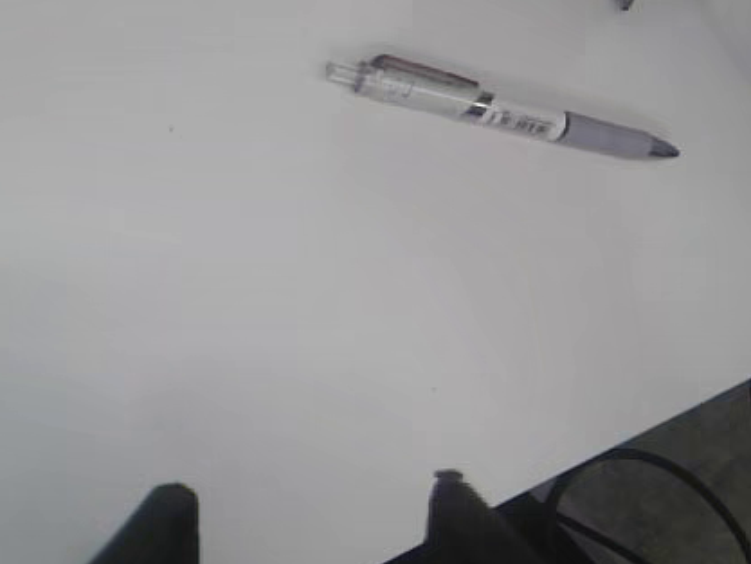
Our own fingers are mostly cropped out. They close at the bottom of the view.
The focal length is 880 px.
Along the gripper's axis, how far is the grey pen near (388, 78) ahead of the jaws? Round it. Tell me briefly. 22 cm in the pointing direction.
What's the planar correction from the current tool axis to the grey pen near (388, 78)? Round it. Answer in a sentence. Move the gripper 3 cm right and 4 cm up.
